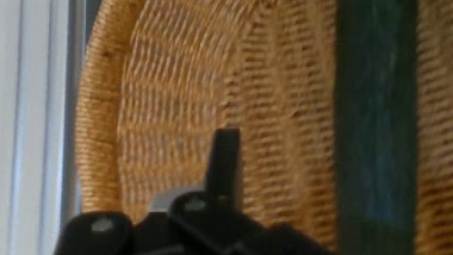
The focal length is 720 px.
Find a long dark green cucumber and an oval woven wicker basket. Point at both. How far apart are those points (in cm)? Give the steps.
Long dark green cucumber: pixel (378, 84), depth ≈ 32.0 cm
Oval woven wicker basket: pixel (205, 94), depth ≈ 39.7 cm
Offset across the image ≈ 8.4 cm
Depth offset = 39.7 - 32.0 = 7.7 cm
Straight-line distance = √(offset across the image² + depth offset²) = √(8.4² + 7.7²) = 11.4 cm
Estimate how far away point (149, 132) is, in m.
0.39
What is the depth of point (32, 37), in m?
0.54
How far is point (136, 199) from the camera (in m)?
0.37
